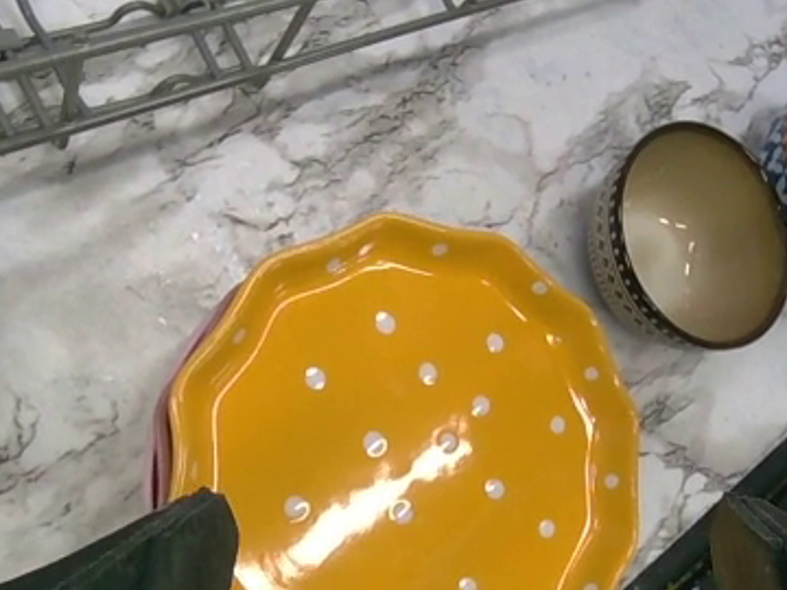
Q1. Straight-line distance from the fingertips of the gripper to the bowl at pixel <689, 245>: greater than 60 centimeters? Return JSON.
A1. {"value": false}

Q2. State whether the fingertips appear to the right or left of the orange white-dotted scalloped plate at pixel <403, 407> in the image. Return JSON.
A2. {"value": "right"}

Q3. In the image, to move the bowl at pixel <689, 245> to the orange white-dotted scalloped plate at pixel <403, 407>, is the direction down or up? Return JSON.
A3. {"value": "down"}

